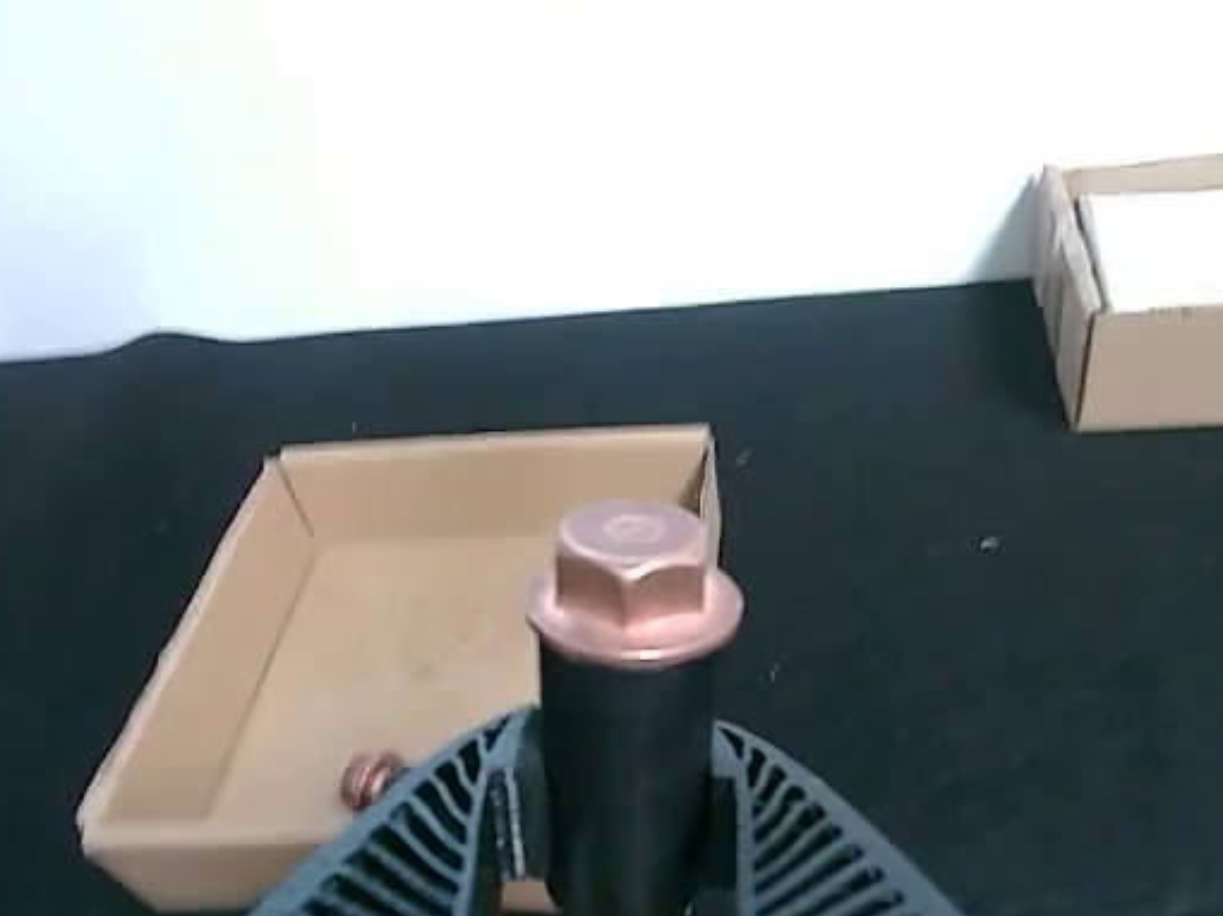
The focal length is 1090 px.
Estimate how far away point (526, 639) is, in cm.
35.3
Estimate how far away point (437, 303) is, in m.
0.49
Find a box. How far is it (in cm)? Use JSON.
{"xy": [353, 622], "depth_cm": 37.1}
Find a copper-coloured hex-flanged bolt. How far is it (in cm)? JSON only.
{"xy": [636, 588], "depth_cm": 10.6}
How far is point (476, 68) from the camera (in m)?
0.42
